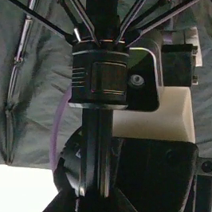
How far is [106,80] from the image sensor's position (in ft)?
0.41

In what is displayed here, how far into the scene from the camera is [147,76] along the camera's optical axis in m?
0.19

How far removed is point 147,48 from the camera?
0.19 meters

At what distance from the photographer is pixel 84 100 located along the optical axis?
0.417ft

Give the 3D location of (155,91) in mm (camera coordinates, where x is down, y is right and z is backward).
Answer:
(-7, 27, -193)

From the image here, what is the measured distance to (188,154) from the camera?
0.17 metres

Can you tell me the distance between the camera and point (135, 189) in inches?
6.24

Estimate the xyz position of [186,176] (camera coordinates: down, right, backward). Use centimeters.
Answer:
(3.3, 3.8, -16.3)

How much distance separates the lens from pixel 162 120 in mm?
186

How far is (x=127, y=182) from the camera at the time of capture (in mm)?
161

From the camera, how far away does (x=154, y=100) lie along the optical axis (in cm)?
19.2

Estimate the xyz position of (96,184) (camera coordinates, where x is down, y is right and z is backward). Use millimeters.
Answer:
(29, -4, -125)
